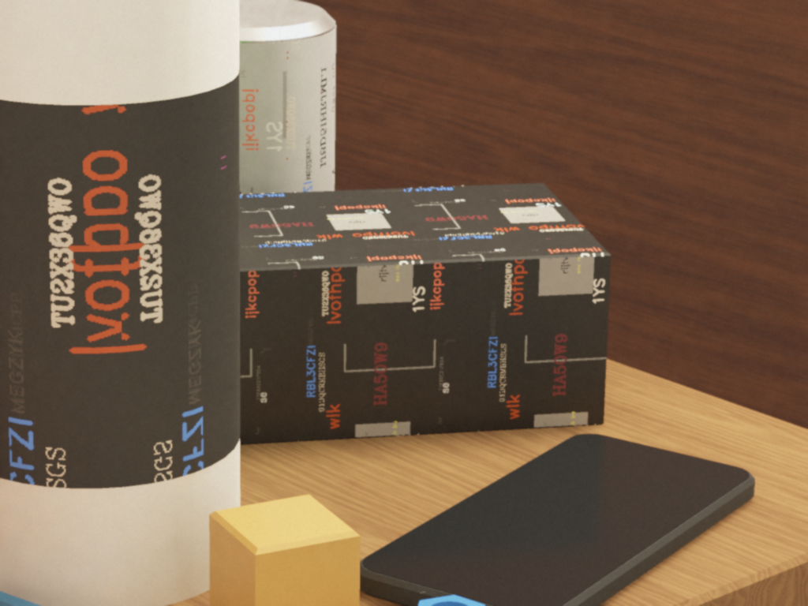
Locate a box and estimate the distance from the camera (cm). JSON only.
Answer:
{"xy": [418, 313], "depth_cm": 91.8}

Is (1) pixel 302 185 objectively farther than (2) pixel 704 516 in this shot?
Yes

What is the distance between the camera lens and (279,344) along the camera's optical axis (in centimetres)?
91.1

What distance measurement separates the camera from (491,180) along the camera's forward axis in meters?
1.489

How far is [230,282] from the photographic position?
787 mm

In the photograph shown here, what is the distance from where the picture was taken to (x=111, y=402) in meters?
0.767

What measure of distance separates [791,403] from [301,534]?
634mm

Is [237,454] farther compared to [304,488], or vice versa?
[304,488]

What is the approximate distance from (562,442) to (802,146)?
1.479ft

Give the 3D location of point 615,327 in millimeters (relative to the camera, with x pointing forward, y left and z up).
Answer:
(1438, -114, -13)

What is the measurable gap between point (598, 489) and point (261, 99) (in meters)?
0.226

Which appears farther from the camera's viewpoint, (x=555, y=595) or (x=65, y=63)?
(x=555, y=595)

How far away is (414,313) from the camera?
3.011 feet

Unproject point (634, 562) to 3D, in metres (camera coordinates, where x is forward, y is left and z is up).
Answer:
(0.812, -0.070, -0.079)

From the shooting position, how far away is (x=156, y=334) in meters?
0.766

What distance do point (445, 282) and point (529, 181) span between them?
1.822 ft

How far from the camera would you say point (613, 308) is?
1436 mm

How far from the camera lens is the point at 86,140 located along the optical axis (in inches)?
29.20
